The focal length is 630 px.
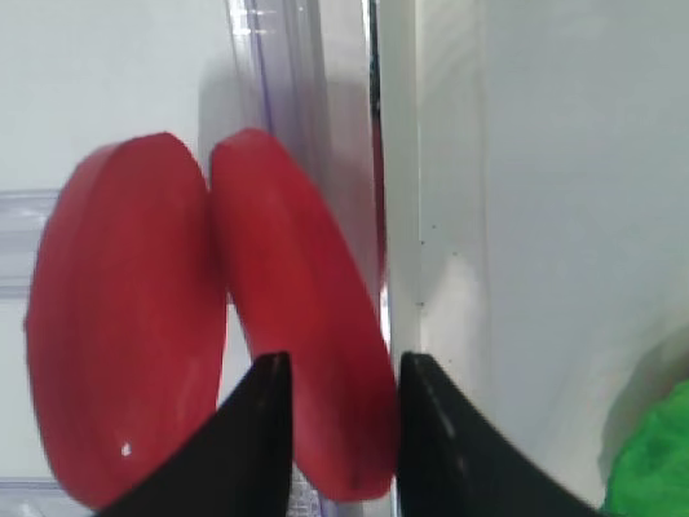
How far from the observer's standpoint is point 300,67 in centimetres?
15.8

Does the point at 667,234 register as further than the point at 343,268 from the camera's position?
Yes

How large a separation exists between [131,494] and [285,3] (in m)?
0.12

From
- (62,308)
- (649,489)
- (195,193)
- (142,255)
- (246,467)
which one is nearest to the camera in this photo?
(246,467)

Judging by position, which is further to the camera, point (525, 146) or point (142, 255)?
point (525, 146)

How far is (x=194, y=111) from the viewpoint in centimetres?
16.6

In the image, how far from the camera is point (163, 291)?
0.13 meters

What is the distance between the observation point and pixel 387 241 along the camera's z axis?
0.585 ft

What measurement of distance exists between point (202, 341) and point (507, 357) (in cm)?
9.4

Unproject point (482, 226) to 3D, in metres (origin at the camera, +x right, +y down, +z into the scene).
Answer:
(0.038, -0.009, 0.175)

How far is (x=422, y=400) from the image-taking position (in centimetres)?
9.7

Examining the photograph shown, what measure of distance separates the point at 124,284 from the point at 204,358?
1.74 inches

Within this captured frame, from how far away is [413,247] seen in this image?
0.18 m

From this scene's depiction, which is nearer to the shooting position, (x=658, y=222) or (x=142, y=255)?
(x=142, y=255)

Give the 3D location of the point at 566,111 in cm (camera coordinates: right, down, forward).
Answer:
(5.5, -3.6, 15.7)

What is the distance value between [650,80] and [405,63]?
58 millimetres

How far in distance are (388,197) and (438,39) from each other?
4.3 centimetres

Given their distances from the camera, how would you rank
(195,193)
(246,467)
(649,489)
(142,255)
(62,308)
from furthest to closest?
(649,489), (195,193), (142,255), (62,308), (246,467)

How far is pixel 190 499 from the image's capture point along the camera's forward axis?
0.237 ft

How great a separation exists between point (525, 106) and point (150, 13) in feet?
0.32

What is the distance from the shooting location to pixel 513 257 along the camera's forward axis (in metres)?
0.18

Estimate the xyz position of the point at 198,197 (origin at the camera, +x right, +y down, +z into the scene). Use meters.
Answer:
(-0.036, -0.015, 0.155)

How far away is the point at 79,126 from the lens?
171mm
